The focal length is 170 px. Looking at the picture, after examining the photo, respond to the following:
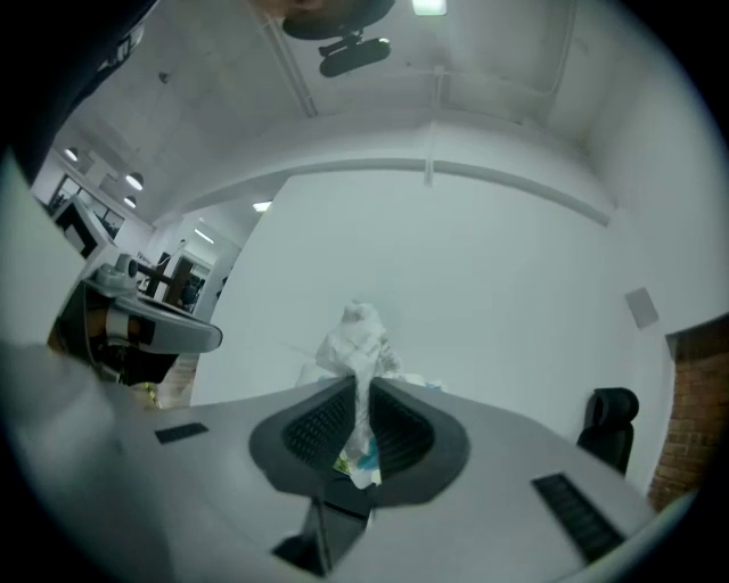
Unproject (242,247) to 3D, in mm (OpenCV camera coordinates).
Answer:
(-3335, -1186, 3968)

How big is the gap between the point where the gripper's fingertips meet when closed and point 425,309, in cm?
52.6

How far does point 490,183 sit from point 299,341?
1220mm

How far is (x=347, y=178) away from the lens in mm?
942

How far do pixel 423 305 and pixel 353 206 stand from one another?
2.006 ft

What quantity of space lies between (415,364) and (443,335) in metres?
0.138

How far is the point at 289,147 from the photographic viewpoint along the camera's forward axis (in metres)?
1.298

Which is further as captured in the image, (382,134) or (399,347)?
(382,134)

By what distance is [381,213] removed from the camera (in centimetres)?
78.1

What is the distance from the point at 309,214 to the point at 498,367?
3.640 ft

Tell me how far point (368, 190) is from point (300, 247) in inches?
18.85

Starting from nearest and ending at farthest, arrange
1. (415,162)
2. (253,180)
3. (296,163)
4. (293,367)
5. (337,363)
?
1. (337,363)
2. (293,367)
3. (415,162)
4. (296,163)
5. (253,180)

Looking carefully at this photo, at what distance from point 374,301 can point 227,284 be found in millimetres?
906

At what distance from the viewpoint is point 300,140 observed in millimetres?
1310

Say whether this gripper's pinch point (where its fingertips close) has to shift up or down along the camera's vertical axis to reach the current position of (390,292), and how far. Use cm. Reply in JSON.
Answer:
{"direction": "up", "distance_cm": 5.1}

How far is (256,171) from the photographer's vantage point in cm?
127.9

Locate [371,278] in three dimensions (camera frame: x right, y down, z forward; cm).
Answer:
(2.3, -5.2, 67.3)

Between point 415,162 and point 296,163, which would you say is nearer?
point 415,162

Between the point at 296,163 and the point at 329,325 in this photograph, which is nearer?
the point at 329,325

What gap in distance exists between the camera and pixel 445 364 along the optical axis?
1.661ft

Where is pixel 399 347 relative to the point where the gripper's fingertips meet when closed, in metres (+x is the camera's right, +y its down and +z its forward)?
(0.120, 0.138, 0.454)

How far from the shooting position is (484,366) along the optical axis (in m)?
0.473

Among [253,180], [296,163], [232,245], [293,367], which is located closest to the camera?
[293,367]

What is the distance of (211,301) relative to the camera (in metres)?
3.441

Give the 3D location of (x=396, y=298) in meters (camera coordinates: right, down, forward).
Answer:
(0.113, 0.027, 0.622)

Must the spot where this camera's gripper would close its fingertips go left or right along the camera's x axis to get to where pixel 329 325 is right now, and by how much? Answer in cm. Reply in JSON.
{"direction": "left", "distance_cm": 13.2}

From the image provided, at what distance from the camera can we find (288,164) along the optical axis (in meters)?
1.129
